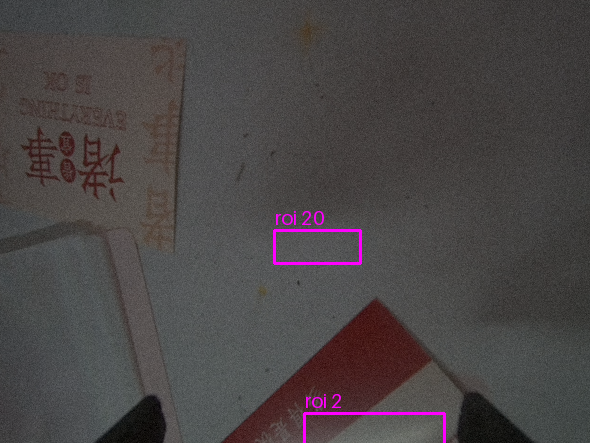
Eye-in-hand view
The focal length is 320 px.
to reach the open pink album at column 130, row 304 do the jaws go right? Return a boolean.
False
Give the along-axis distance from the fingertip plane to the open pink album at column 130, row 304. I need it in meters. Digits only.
0.079
